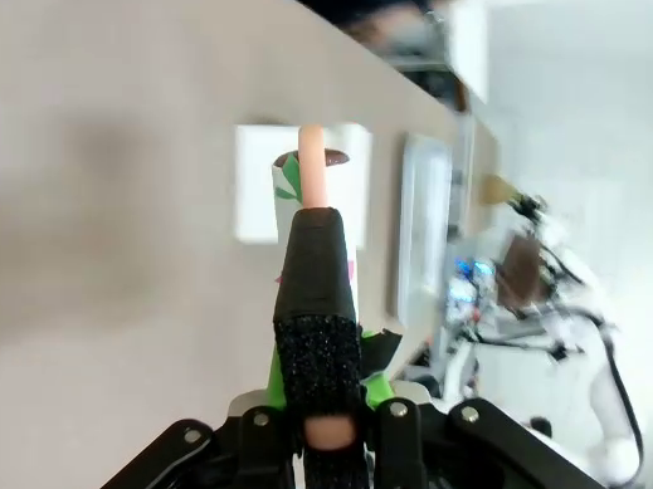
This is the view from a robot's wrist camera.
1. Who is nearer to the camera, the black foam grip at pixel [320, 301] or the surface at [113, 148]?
The black foam grip at pixel [320, 301]
